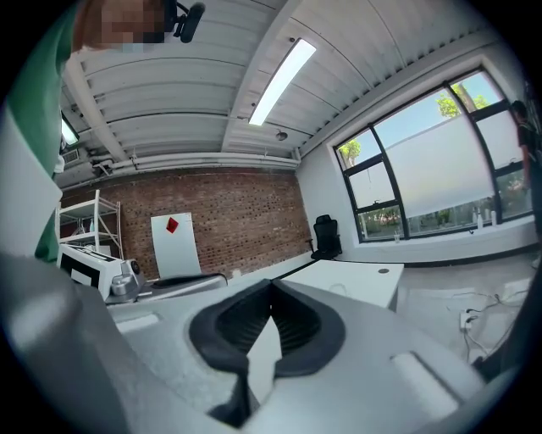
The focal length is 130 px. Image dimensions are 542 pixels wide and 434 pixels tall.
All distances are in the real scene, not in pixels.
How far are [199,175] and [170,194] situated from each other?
25.22 inches

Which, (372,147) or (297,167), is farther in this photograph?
(297,167)

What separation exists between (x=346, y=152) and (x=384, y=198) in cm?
122.8

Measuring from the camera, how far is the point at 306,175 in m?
2.997

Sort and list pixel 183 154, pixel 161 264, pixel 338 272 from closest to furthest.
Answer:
1. pixel 338 272
2. pixel 161 264
3. pixel 183 154

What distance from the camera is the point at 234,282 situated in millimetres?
2165

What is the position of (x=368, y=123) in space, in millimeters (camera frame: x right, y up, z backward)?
(1766, 1777, -1695)

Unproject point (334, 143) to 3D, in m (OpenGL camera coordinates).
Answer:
(1.326, 1.629, -2.355)

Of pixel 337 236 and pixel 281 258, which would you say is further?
pixel 281 258

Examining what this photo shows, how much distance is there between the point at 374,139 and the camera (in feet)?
5.730

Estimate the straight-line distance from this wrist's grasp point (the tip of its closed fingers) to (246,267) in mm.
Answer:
2436

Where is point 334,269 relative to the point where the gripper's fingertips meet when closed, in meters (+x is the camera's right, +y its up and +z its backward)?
(0.400, -0.270, -0.630)

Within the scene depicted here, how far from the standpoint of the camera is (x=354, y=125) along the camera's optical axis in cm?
179.3

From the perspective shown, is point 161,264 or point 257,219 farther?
point 257,219

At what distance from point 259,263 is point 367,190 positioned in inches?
100.44

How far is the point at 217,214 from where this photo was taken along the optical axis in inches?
87.91

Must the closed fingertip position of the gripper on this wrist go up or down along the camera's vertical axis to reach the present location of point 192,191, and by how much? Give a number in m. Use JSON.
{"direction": "up", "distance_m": 0.567}

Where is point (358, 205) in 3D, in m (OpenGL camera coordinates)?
(1.732, 0.281, -2.303)

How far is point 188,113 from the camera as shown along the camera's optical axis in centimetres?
130.2

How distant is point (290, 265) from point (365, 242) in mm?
1672

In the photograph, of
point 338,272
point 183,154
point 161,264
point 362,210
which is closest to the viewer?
point 338,272

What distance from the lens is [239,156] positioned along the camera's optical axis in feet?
7.143

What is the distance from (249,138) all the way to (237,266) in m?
2.460

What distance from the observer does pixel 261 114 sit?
1.345 m

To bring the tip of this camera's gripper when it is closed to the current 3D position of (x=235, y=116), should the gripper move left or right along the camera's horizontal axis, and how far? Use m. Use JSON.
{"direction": "left", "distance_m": 0.511}

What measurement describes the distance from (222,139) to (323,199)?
2423 millimetres

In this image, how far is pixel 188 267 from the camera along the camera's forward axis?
1.368m
